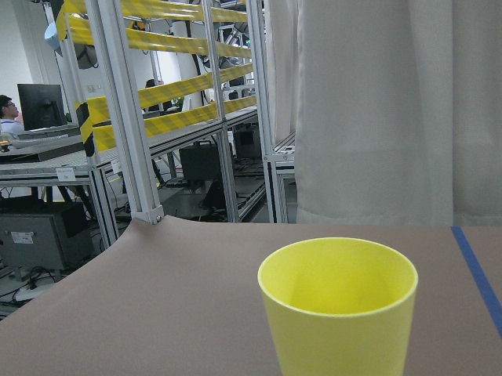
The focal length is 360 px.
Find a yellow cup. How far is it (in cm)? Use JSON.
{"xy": [339, 294], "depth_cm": 21.8}
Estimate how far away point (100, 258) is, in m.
0.442
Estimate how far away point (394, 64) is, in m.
0.868
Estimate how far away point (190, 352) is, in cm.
26.7
